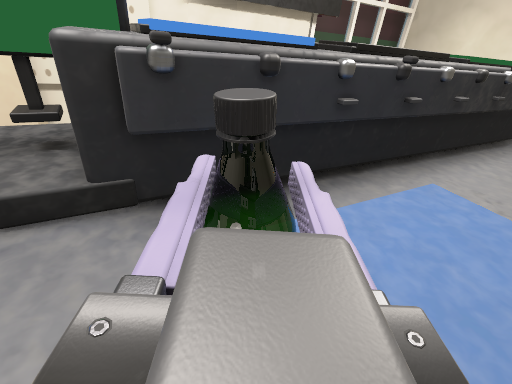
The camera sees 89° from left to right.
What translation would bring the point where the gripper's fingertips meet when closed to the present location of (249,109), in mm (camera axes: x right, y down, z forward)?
(-1, -22, -55)

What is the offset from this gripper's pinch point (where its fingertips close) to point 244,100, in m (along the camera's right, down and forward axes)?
(-0.003, -0.025, -0.057)

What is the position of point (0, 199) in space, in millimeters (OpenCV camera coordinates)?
(-509, 15, 521)

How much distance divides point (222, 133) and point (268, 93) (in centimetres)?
2.9

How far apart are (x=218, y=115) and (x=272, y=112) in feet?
0.082

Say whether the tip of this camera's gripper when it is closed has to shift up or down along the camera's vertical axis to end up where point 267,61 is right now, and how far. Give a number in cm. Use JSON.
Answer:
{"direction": "up", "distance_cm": 27.1}

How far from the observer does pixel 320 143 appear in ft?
2.818

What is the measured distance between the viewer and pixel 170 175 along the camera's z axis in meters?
0.669

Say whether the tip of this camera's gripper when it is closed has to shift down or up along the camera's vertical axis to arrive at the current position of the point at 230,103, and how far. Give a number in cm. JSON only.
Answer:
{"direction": "up", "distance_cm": 2.4}

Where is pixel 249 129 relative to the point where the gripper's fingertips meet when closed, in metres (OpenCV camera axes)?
(-0.001, -0.014, -0.051)

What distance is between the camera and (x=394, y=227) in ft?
2.159

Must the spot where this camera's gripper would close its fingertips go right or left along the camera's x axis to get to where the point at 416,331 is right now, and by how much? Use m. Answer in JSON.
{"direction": "right", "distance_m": 0.038}

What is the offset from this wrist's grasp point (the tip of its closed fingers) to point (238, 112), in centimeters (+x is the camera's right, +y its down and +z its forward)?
(-0.6, -2.1, -5.5)

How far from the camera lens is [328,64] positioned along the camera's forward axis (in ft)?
2.192

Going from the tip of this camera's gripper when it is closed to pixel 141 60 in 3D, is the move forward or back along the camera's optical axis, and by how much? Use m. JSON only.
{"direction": "forward", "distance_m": 0.310}

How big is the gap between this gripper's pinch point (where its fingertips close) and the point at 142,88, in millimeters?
437

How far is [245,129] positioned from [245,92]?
0.80 inches

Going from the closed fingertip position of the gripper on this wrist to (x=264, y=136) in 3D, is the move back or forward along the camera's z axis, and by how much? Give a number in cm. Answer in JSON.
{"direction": "back", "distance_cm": 4.5}

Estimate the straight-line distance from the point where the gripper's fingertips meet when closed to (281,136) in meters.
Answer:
0.626

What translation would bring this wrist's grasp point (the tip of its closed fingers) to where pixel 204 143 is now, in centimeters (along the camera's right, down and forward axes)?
(-13.0, -11.0, 50.1)
